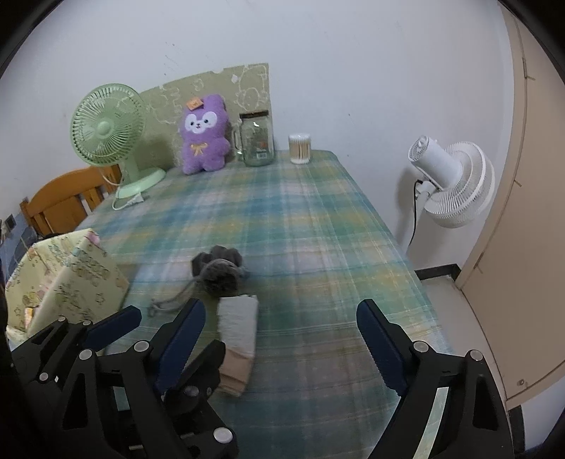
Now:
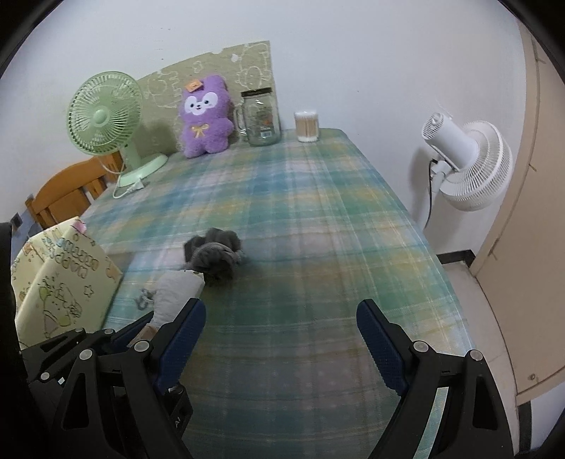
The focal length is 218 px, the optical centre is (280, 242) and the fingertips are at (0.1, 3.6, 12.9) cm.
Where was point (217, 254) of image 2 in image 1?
[224, 269]
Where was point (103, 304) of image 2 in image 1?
[113, 311]
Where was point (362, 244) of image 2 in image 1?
[348, 261]
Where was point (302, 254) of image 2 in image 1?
[296, 270]
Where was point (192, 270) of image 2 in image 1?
[201, 283]
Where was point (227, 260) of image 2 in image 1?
[233, 274]
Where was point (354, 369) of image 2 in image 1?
[342, 365]
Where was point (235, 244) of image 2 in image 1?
[237, 260]
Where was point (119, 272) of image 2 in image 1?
[127, 282]
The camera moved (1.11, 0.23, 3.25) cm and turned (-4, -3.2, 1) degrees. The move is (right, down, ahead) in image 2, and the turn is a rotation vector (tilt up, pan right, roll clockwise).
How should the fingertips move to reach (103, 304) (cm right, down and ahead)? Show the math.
Match in image 1: (113, 311)
Lens distortion: too large to triangulate
Estimated depth ≈ 17.6 cm
Right of the camera ≈ -19.7 cm
Down from the camera ≈ 6.8 cm
From the fingertips = (right, down, depth) - fingertips = (-19.7, 6.8, 17.6) - (0.1, 3.6, 12.9) = (-19.8, 3.2, 4.7) cm
Would the fingertips close on that exact spot? no
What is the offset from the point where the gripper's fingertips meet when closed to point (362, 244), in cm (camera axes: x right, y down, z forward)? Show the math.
Match in image 1: (348, 261)
Lens distortion: small
With the camera's turn undone = (348, 261) rotated by (4, 3.2, -1) degrees = (362, 245)
Disparity in y = 245 - 244 = 1 px, too small to triangulate
Estimated depth ≈ 21.4 cm
Right of the camera ≈ 8.4 cm
Down from the camera ≈ 0.1 cm
From the fingertips = (right, down, depth) - fingertips = (8.4, 0.1, 21.4) - (0.1, 3.6, 12.9) = (8.3, -3.5, 8.5) cm
Would the fingertips close on that exact spot? no
